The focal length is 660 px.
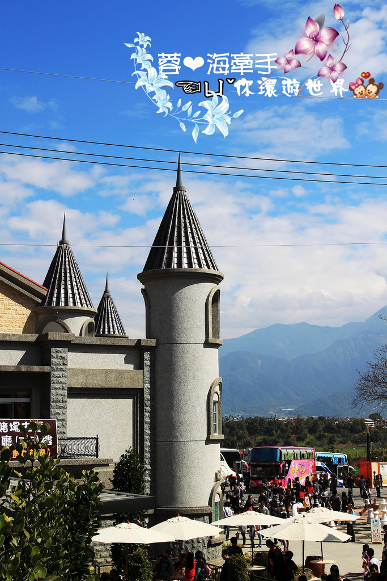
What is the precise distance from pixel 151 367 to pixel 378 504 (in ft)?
55.4

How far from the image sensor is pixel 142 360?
25.3 meters

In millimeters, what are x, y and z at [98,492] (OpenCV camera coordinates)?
(-1490, 3181, 10359)

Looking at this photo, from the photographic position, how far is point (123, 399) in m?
25.0

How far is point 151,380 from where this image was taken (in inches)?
1001

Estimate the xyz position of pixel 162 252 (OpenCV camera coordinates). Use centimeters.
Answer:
(-124, -152, 2608)

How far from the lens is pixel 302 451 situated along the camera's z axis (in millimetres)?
53656

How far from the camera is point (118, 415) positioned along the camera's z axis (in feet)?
81.2

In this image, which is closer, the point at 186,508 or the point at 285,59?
the point at 285,59

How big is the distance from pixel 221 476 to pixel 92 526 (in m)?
16.2

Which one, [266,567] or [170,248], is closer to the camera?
[266,567]

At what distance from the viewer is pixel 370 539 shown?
29.5m

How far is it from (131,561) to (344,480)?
141 ft

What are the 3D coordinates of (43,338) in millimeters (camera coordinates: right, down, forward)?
(-5241, 1677, 23047)

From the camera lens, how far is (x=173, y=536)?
1825cm

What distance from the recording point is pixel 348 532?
2828 cm

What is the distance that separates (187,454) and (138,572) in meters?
5.98

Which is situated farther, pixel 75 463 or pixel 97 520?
pixel 75 463

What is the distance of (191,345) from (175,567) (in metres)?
7.96

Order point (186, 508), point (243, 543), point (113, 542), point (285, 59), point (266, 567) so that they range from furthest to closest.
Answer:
point (243, 543) → point (186, 508) → point (266, 567) → point (113, 542) → point (285, 59)

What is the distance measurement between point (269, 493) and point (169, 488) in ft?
55.5

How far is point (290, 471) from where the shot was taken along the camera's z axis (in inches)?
1997

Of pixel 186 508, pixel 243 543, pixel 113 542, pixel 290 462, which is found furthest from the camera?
pixel 290 462
